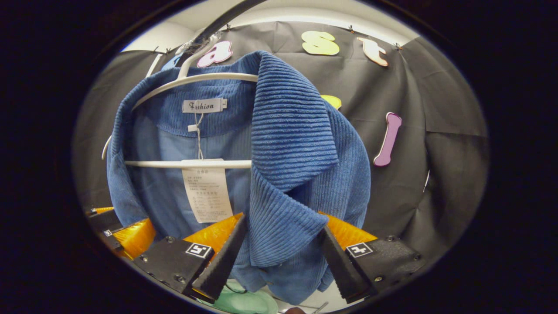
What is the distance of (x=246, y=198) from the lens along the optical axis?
146mm

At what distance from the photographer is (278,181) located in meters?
0.09

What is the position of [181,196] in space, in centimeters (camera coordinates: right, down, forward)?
(-11.9, 4.9, 13.4)

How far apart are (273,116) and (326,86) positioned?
558mm

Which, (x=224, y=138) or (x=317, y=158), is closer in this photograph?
(x=317, y=158)

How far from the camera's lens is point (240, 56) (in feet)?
1.59

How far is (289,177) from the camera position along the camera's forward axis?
0.09m

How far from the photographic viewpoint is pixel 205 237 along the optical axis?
0.08 meters

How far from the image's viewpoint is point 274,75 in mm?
81

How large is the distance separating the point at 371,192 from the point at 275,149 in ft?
2.31

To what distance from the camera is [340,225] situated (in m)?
0.10

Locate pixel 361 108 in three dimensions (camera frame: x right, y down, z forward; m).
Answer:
(0.357, -0.257, 0.507)

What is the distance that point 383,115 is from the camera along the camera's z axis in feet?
1.65

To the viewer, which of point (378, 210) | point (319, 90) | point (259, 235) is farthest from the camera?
point (378, 210)

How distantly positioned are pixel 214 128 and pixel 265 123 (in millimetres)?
66

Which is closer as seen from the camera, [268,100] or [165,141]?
[268,100]

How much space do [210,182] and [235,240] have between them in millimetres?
72
